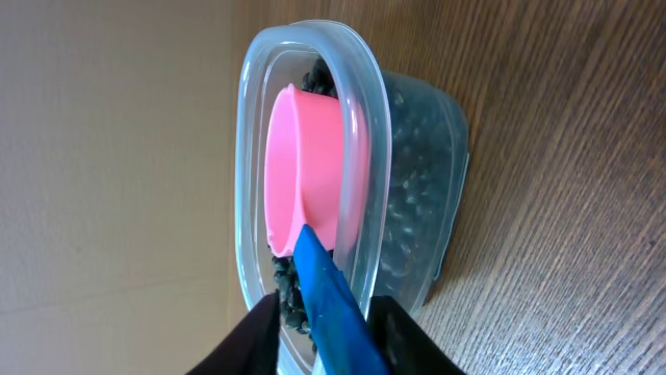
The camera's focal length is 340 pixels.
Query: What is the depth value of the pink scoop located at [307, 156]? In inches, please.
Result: Somewhere near 4.7 in.
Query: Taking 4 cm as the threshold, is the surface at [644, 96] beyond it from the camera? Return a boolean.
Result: True
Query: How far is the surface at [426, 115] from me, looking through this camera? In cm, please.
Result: The camera is 12.7 cm from the surface at [426, 115].
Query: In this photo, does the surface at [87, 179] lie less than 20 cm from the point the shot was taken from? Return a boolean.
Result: False
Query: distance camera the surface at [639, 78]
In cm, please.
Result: 9.9 cm, roughly.
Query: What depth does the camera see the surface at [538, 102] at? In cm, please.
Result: Depth: 12.4 cm.
